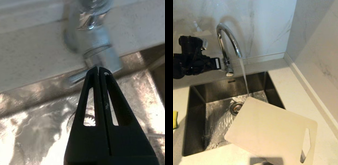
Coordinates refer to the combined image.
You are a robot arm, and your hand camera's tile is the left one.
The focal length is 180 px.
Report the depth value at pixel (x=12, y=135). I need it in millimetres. Depth: 434 mm.
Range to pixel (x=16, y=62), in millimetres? 268 mm or so.
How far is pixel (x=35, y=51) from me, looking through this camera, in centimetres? Looks like 27.7 cm.
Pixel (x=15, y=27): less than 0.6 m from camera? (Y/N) Y
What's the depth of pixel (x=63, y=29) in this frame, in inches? That's 11.6 in.
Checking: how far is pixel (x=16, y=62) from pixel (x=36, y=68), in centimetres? ~3.2 cm
